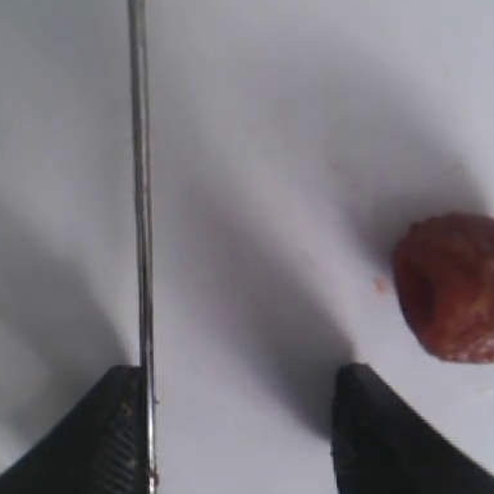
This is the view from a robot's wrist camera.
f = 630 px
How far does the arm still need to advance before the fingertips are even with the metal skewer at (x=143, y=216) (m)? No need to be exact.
roughly 0.01 metres
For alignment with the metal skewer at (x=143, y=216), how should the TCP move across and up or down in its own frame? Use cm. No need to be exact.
2 centimetres to the left / 4 centimetres up
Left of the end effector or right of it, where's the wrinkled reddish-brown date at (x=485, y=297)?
right
